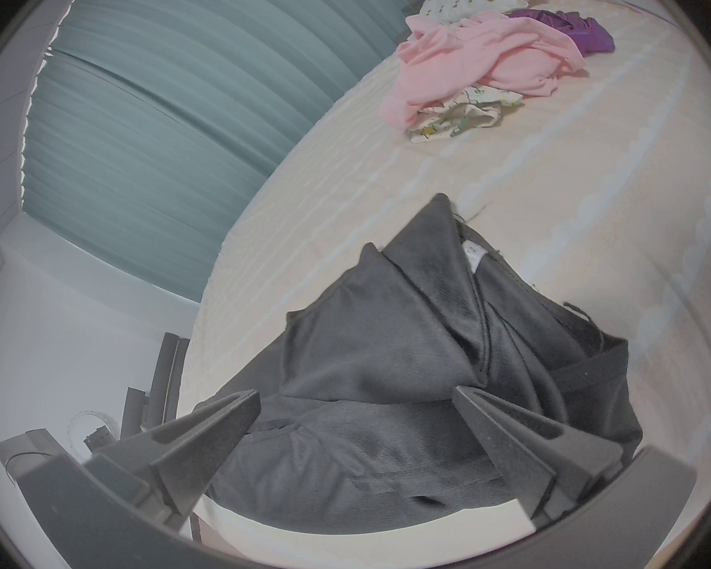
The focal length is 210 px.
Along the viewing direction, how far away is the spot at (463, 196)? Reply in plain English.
Its depth is about 6.4 inches.
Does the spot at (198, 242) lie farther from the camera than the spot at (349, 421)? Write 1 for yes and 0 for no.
1
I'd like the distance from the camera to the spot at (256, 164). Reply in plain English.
I'd estimate 49.7 inches.
